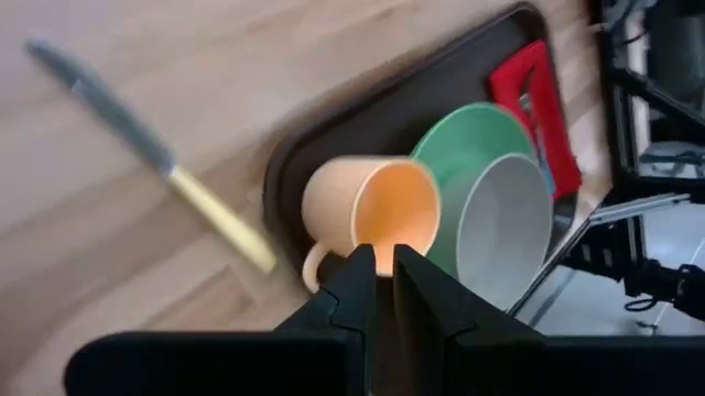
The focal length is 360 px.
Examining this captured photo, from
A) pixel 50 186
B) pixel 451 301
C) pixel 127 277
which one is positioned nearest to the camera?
pixel 451 301

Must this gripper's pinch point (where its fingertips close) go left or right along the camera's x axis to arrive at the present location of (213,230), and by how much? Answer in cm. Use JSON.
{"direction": "left", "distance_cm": 12.1}

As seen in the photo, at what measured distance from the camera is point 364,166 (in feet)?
0.86

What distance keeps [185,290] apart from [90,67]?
16.5 centimetres

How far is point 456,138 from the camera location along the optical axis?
0.40 m

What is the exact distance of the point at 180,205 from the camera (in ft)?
0.86

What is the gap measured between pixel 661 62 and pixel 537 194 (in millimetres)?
446

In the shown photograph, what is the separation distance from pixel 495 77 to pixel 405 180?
245mm

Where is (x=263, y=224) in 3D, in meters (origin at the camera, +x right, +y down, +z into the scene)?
(-0.077, 0.020, 0.301)

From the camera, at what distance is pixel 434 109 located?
1.291 feet

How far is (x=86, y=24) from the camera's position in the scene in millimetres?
219

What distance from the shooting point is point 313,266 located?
0.30 meters

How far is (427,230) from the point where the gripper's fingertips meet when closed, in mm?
181

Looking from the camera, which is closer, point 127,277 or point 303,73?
point 127,277

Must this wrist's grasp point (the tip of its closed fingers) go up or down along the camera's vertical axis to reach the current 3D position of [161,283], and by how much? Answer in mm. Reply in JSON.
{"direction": "down", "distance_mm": 41}

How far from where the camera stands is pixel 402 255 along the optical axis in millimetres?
97

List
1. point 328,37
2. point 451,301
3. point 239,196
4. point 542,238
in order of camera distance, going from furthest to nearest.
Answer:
1. point 542,238
2. point 328,37
3. point 239,196
4. point 451,301

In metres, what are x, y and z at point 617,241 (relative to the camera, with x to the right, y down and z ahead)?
(0.553, 0.084, 0.744)

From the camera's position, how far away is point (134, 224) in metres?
0.25

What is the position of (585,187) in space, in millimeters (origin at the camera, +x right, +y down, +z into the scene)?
(410, -25, 629)

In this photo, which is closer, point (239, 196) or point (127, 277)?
point (127, 277)

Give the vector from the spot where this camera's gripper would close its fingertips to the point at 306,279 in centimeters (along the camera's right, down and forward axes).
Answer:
(-4.9, 4.4, 17.8)

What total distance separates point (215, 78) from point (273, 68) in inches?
1.88

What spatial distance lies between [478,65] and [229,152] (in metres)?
0.31

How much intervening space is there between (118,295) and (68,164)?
0.09 metres

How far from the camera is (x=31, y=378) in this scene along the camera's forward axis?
22.6 cm

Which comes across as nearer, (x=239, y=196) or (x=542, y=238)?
(x=239, y=196)
